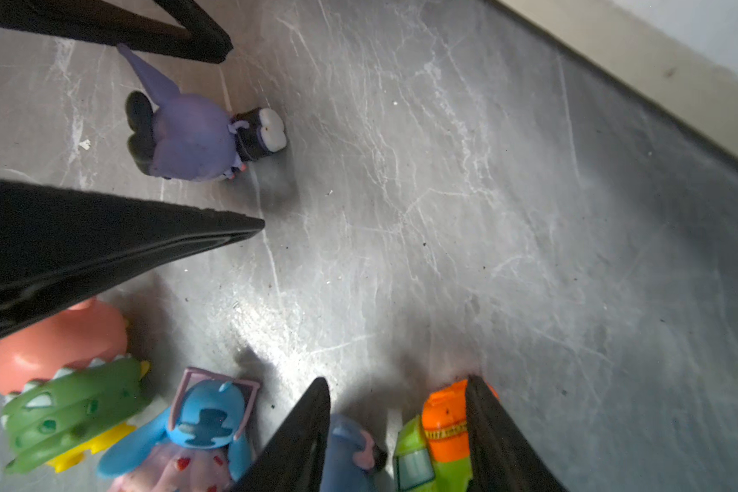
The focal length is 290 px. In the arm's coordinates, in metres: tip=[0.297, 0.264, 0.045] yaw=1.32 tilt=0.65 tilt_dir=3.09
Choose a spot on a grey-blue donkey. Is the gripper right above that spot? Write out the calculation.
Grey-blue donkey: pixel (351, 450)
Going straight down, the gripper lands at: (405, 363)
Offset right in the picture ~ -0.015 m
Offset up in the picture ~ -0.020 m
Picture right, in the arm's axes = (cos(yaw), sin(yaw)) = (cos(1.32), sin(1.32)) = (0.248, 0.969)
Picture up, in the arm's axes = (-sin(yaw), cos(yaw)) = (-0.969, 0.248)
Move = offset right * picture right + offset up * picture up = -0.015 * (0.248, 0.969) + (-0.020) * (-0.969, 0.248) = (0.016, -0.019) m
Goal = tip + move = (0.297, 0.264) + (0.016, -0.019) = (0.313, 0.245) m
Length of the move = sqrt(0.016**2 + (-0.019)**2) = 0.025 m
Lined up (within 0.02 m)? 0.025 >= 0.02, so no
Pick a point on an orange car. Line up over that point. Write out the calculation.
Orange car: pixel (444, 418)
Going straight down, the gripper lands at: (405, 363)
Offset right in the picture ~ 0.016 m
Offset up in the picture ~ -0.010 m
Picture right, in the arm's axes = (cos(yaw), sin(yaw)) = (cos(1.32), sin(1.32)) = (0.248, 0.969)
Picture up, in the arm's axes = (-sin(yaw), cos(yaw)) = (-0.969, 0.248)
Move = offset right * picture right + offset up * picture up = 0.016 * (0.248, 0.969) + (-0.010) * (-0.969, 0.248) = (0.014, 0.013) m
Goal = tip + move = (0.297, 0.264) + (0.014, 0.013) = (0.311, 0.277) m
Length of the move = sqrt(0.014**2 + 0.013**2) = 0.019 m
Lined up to begin with (within 0.02 m)? 0.019 < 0.02, so yes
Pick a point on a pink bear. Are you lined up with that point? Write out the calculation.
Pink bear: pixel (59, 343)
Going straight down, the gripper lands at: (405, 363)
Offset right in the picture ~ -0.135 m
Offset up in the picture ~ 0.011 m
Picture right, in the arm's axes = (cos(yaw), sin(yaw)) = (cos(1.32), sin(1.32)) = (0.248, 0.969)
Picture up, in the arm's axes = (-sin(yaw), cos(yaw)) = (-0.969, 0.248)
Move = offset right * picture right + offset up * picture up = -0.135 * (0.248, 0.969) + 0.011 * (-0.969, 0.248) = (-0.044, -0.128) m
Goal = tip + move = (0.297, 0.264) + (-0.044, -0.128) = (0.253, 0.136) m
Length of the move = sqrt((-0.044)**2 + (-0.128)**2) = 0.135 m
Lined up (within 0.02 m)? 0.135 >= 0.02, so no
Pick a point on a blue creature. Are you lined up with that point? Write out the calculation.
Blue creature: pixel (205, 423)
Going straight down, the gripper lands at: (405, 363)
Offset right in the picture ~ -0.074 m
Offset up in the picture ~ -0.017 m
Picture right, in the arm's axes = (cos(yaw), sin(yaw)) = (cos(1.32), sin(1.32)) = (0.248, 0.969)
Picture up, in the arm's axes = (-sin(yaw), cos(yaw)) = (-0.969, 0.248)
Move = offset right * picture right + offset up * picture up = -0.074 * (0.248, 0.969) + (-0.017) * (-0.969, 0.248) = (-0.002, -0.076) m
Goal = tip + move = (0.297, 0.264) + (-0.002, -0.076) = (0.295, 0.188) m
Length of the move = sqrt((-0.002)**2 + (-0.076)**2) = 0.076 m
Lined up (within 0.02 m)? 0.076 >= 0.02, so no
